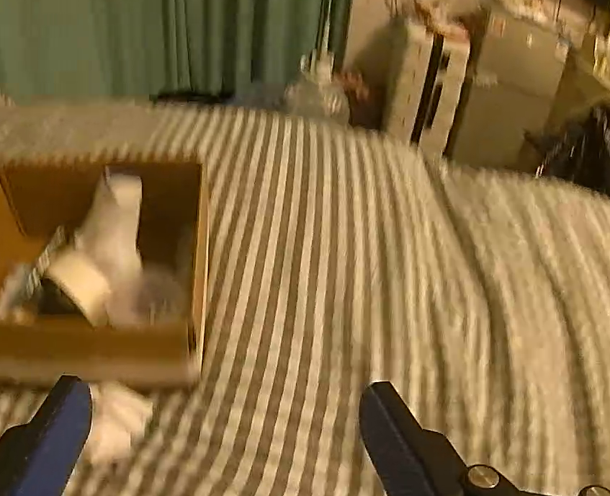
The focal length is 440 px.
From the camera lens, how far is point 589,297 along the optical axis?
1.302 feet

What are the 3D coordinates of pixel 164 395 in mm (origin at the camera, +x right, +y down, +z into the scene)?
(-101, 109, 298)

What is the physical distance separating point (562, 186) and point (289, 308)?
0.453 metres

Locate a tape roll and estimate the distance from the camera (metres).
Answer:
(79,288), 0.282 metres

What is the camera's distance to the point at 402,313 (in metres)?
0.367

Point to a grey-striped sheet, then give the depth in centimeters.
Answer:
[334, 288], 38.0 centimeters

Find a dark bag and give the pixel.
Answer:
(608, 158)

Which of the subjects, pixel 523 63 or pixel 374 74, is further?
pixel 374 74

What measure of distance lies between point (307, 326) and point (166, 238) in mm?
157

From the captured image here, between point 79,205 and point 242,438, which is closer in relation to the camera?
point 242,438

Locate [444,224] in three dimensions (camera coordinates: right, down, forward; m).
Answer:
(0.153, -0.026, 0.461)

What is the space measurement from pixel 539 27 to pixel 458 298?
140.1 cm

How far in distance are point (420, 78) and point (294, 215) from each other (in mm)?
1205

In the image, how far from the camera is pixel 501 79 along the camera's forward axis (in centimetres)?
140.6

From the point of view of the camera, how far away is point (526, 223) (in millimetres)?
476

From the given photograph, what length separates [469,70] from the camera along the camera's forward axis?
1.423 meters

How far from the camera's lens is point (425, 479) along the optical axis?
0.245ft

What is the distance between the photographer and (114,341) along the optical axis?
24.2 centimetres

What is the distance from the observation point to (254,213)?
1.443ft
